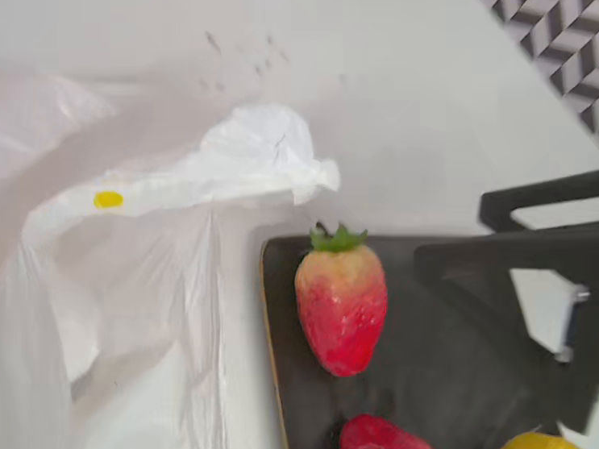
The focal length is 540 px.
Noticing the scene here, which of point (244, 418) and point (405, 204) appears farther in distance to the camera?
point (405, 204)

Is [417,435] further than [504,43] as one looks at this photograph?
No

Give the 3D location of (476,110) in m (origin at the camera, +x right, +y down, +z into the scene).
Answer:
(0.163, -0.104, 0.567)

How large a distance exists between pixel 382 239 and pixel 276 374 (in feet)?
0.447

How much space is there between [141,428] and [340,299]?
142 mm

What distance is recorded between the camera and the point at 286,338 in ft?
1.194

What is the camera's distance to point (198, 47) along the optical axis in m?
0.456

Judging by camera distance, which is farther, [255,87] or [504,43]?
[504,43]

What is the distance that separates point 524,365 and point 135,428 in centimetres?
20.5

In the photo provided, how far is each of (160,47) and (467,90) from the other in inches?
12.11

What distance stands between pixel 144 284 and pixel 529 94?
1.497 ft

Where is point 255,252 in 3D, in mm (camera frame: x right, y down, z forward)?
(-34, 19, 389)

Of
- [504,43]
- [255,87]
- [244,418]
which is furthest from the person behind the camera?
[504,43]

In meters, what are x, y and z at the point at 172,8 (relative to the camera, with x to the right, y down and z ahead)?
(-0.113, -0.179, 0.465)

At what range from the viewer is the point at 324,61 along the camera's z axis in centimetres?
51.1

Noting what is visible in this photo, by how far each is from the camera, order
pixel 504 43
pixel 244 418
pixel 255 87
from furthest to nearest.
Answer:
pixel 504 43 → pixel 255 87 → pixel 244 418

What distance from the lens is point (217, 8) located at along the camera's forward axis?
485 mm

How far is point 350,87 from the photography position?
0.508 meters

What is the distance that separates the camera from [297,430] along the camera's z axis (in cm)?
34.3

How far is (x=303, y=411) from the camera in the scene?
1.145 feet

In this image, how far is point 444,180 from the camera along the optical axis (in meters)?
0.504

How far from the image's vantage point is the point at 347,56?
1.728 feet

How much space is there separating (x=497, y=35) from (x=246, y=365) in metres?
0.469
